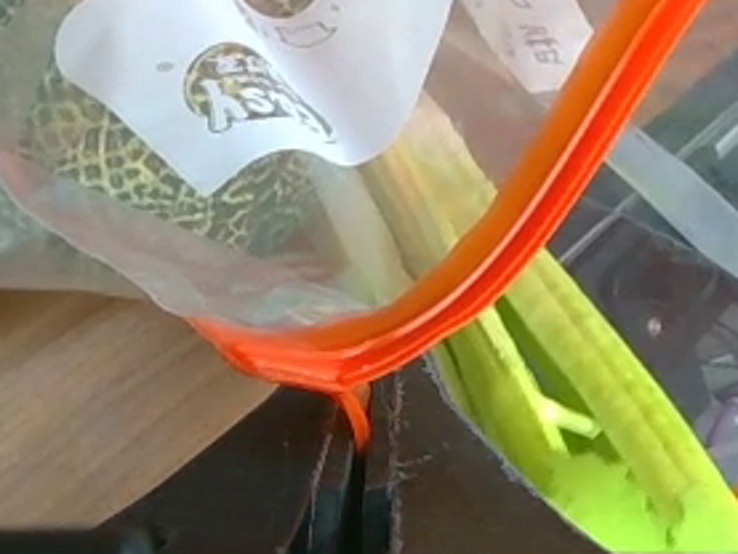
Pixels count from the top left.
Query: How far is the spot at pixel column 145, row 416 from the spot at pixel column 166, row 419 in mm? Answer in a sentence.
Result: The direct distance between the spot at pixel column 145, row 416 and the spot at pixel column 166, row 419 works out to 8 mm.
Query: If I'm looking through this camera, how far away is the spot at pixel column 166, row 419 in mm? Answer in a sentence.
Result: From the viewpoint of this photo, the spot at pixel column 166, row 419 is 376 mm away.
Query: What distance separates the spot at pixel column 145, row 416 from the camera in mm? Answer in a sentence.
Result: From the viewpoint of this photo, the spot at pixel column 145, row 416 is 371 mm away.
